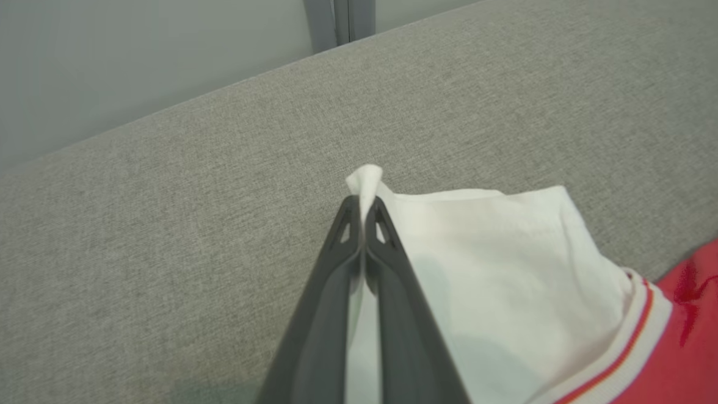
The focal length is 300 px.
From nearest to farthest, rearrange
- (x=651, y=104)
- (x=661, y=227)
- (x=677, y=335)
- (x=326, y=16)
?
(x=677, y=335)
(x=661, y=227)
(x=651, y=104)
(x=326, y=16)

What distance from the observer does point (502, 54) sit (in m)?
0.181

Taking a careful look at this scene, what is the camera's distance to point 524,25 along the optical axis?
0.194m

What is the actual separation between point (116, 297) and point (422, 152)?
0.516 feet

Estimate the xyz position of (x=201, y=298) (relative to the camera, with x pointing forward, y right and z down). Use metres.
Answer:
(0.127, -0.068, 0.042)

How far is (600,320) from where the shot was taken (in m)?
0.112

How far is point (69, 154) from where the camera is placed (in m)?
0.166

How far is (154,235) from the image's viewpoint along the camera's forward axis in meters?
0.138

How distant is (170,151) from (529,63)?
21.6 cm

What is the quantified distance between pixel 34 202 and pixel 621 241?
29.6 cm

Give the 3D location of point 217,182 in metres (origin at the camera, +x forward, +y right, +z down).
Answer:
(0.149, -0.072, -0.010)

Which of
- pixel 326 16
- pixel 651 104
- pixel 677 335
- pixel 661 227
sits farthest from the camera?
pixel 326 16

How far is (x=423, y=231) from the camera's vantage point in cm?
13.2

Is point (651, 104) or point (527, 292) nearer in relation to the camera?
point (527, 292)

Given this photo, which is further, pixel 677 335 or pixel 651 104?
pixel 651 104

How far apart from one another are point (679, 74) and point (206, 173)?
0.923 ft

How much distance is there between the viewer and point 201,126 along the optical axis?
0.549 ft

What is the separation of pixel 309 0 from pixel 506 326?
0.461 metres

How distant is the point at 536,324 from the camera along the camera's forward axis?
0.382 feet

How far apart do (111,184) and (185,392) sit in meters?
0.112

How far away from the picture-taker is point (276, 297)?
126mm

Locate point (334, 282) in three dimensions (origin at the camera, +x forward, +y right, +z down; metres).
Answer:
(0.071, -0.006, 0.019)
